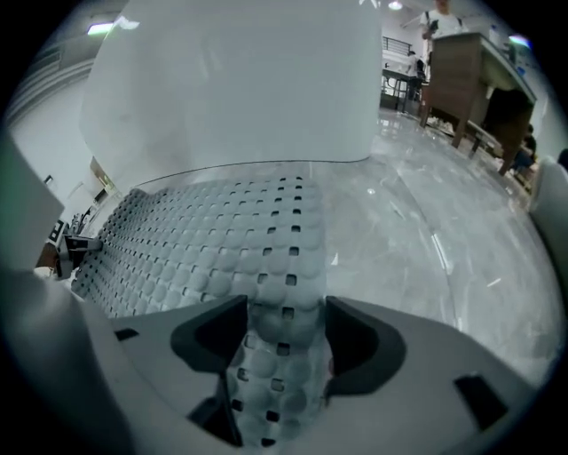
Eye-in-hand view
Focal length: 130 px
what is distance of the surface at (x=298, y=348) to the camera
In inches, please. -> 3 inches.
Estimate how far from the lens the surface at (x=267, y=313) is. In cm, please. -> 10 centimeters.
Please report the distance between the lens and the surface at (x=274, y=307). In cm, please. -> 10 centimeters.
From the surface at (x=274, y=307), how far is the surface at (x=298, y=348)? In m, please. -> 0.04 meters.
